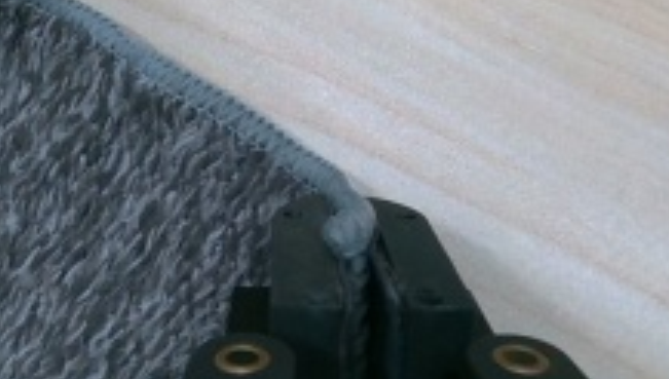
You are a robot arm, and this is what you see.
Is pixel (334, 244) in excess of 4.4 cm from the lens?
yes
Is pixel (405, 167) in excess of 6 cm from the lens?
yes
Is pixel (396, 167) in excess of 7 cm from the lens?
yes
Is pixel (297, 4) in excess of 6 cm from the lens?
yes
Is pixel (343, 337) in excess of 3.7 cm from the lens?
yes
